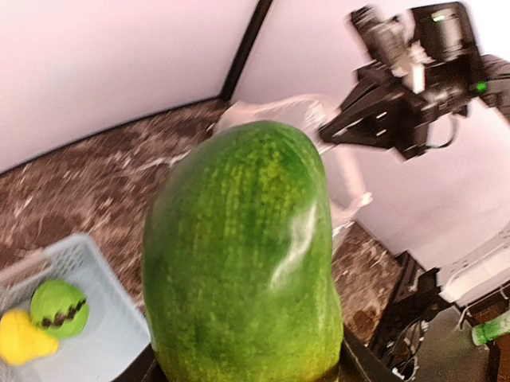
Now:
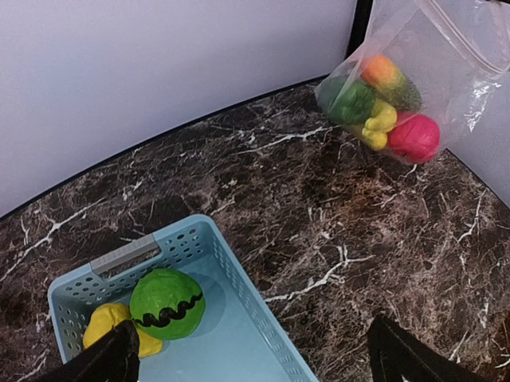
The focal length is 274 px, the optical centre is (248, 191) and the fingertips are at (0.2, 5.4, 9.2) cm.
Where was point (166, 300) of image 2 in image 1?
[58, 305]
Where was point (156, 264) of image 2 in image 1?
[47, 276]
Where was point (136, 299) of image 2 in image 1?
[35, 306]
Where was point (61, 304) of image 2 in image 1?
out of view
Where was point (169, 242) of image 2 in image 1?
[56, 257]
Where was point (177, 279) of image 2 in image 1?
[65, 288]
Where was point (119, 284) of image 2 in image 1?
[18, 294]
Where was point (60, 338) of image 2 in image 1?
out of view
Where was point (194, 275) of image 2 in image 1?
[78, 284]
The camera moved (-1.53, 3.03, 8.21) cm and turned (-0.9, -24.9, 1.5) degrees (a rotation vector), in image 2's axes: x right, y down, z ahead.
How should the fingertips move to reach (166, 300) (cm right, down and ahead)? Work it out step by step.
Same point in image 1: (58, 305)
Lens distortion: too large to triangulate
Estimated depth ≈ 24.1 cm
Right of the camera ≈ -7.9 cm
Down from the camera ≈ 10.4 cm
From the fingertips = (right, down, depth) - fingertips = (-7.9, 10.4, 24.1) - (0.2, 5.4, 9.2) = (-8.1, 5.0, 14.9) cm
Between the fingers? no
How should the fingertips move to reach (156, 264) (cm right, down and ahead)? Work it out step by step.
Same point in image 1: (47, 276)
Lens distortion: too large to triangulate
Estimated depth ≈ 30.4 cm
Right of the camera ≈ -10.8 cm
Down from the camera ≈ 8.6 cm
From the fingertips = (right, down, depth) - fingertips = (-10.8, 8.6, 30.4) - (0.2, 5.4, 9.2) = (-11.0, 3.2, 21.2) cm
Between the fingers? no
